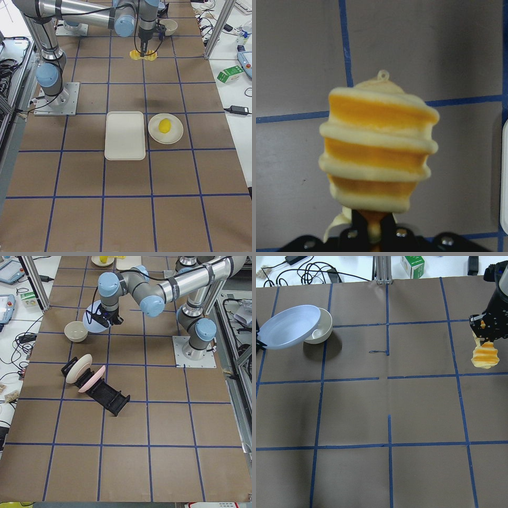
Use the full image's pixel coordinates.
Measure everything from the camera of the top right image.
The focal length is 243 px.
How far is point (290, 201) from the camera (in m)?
0.42
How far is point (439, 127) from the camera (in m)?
0.39
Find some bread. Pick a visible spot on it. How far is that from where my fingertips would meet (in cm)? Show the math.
Where the fingertips would meet: pixel (370, 215), depth ~ 16.0 cm
Bread: pixel (380, 157), depth ~ 11.3 cm
Forward = object depth - fingertip depth = 11.3 - 16.0 = -4.7 cm
Right of the fingertips ~ 0.2 cm
Down from the fingertips ~ -4.5 cm
Straight-line distance = sqrt(forward**2 + right**2 + down**2) = sqrt((-4.7)**2 + 0.2**2 + (-4.5)**2) = 6.5 cm
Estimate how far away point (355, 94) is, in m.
0.11
